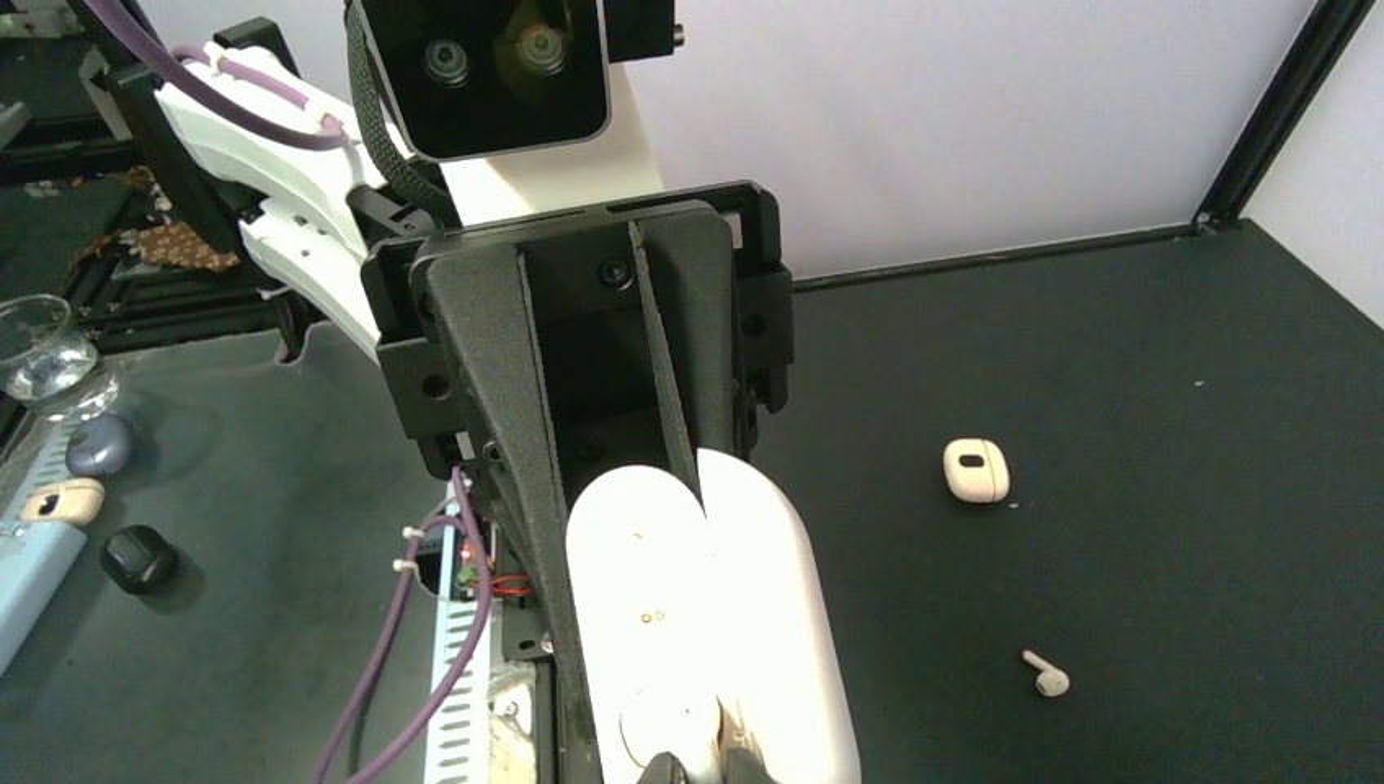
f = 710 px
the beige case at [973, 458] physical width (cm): 4.6
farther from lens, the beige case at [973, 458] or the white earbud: beige case
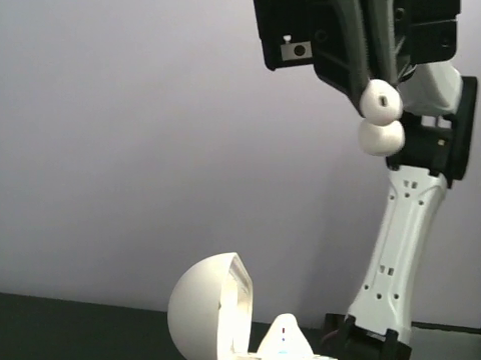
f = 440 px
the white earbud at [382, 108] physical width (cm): 1.4
